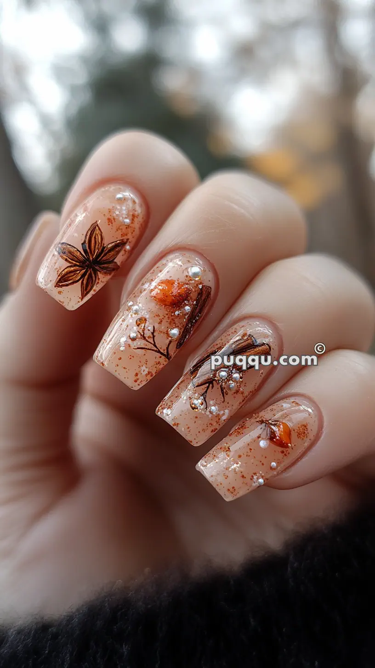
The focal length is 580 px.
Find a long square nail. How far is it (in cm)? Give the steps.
Location: (156, 319)
Opposite edges: (115, 375), (201, 259)
Apparent span = √((201 − 115)² + (375 − 259)²) = 144 px
Physical span ≈ 2.4 cm
Depth = focal length × physical span / apparent span = 580 × 2.4 / 144 = 9.7 cm
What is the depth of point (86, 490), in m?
0.115
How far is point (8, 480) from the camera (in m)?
0.114
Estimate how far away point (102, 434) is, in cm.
13.1
